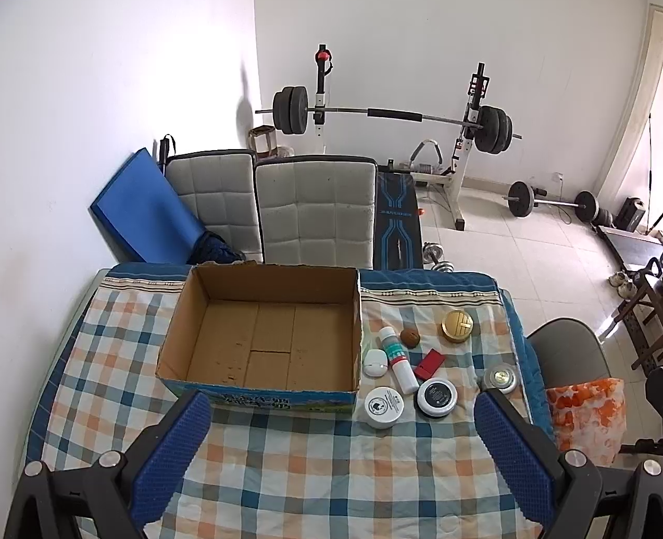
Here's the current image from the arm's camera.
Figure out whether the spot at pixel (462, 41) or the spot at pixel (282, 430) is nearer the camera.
spot at pixel (282, 430)
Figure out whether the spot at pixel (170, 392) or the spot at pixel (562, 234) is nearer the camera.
spot at pixel (170, 392)
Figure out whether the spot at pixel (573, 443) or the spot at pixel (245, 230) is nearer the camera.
spot at pixel (573, 443)
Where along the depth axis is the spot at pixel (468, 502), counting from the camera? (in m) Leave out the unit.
0.388
